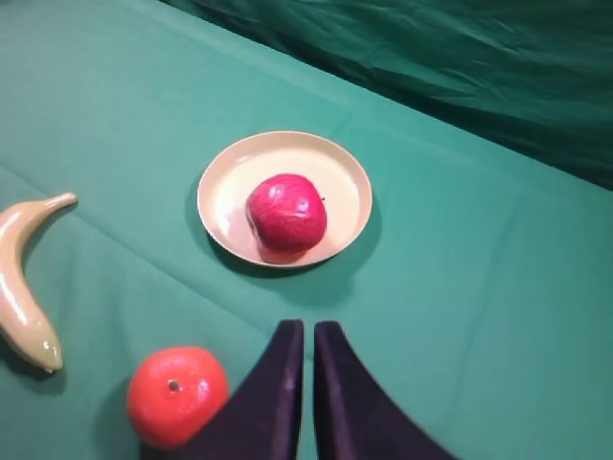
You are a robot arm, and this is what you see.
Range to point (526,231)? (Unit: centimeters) 49.0 cm
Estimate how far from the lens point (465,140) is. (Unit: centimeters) 55.1 cm
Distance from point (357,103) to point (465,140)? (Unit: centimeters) 13.3 cm
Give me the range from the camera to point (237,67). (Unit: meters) 0.590 m
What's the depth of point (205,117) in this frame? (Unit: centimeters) 54.1 cm
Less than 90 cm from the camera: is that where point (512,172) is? Yes
